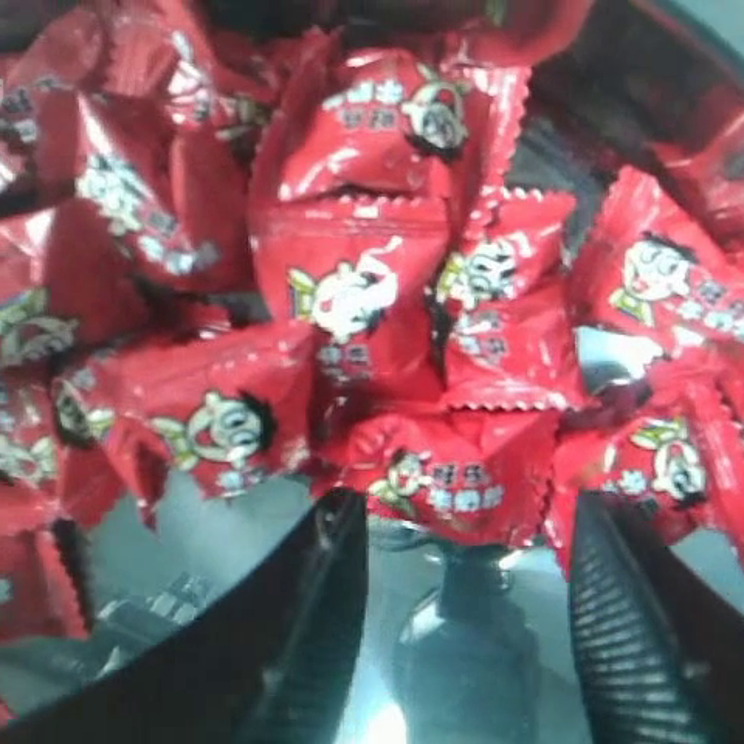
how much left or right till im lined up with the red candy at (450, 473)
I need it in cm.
left: 0.3 centimetres
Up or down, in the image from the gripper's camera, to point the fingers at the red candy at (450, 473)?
up
